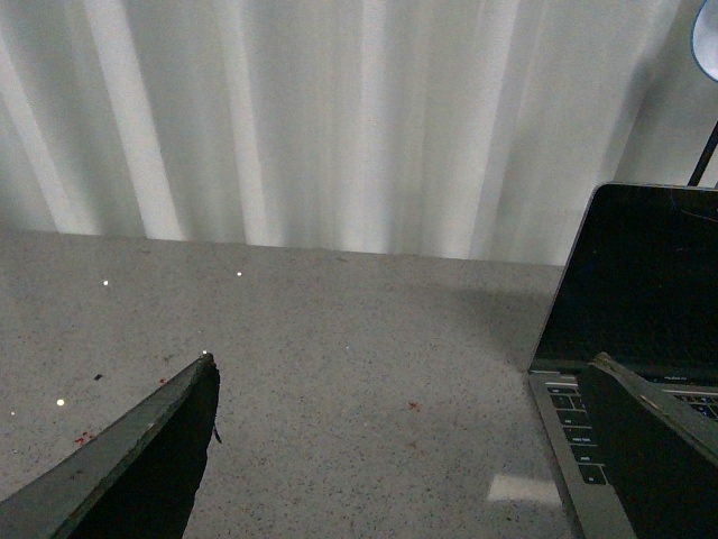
- Work out how far the point at (392, 101) is from the point at (433, 451). Measure in mm.
- 397 millimetres
- Report the depth value at the point at (392, 101). Measure in mm.
- 541 millimetres
- Between the point at (433, 451) and the point at (489, 202), which is further from where the shot was taken?
- the point at (489, 202)
- Depth to the point at (513, 435), please. Measure in mm.
- 383 millimetres
- Distance from camera: which is greater, the point at (395, 385) or the point at (208, 247)?
- the point at (208, 247)
- Please report the distance between the lens and the point at (192, 40). Measure in mm.
- 530 millimetres
